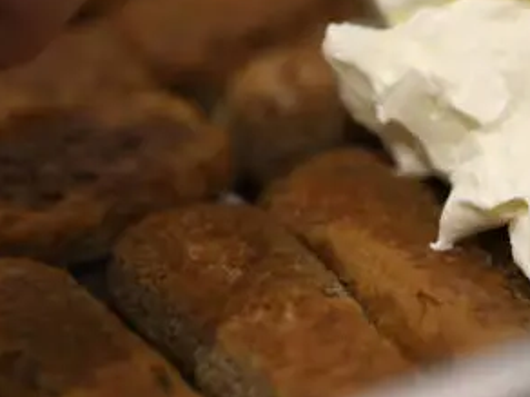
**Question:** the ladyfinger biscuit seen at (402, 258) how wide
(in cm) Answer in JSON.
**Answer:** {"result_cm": 2.4}

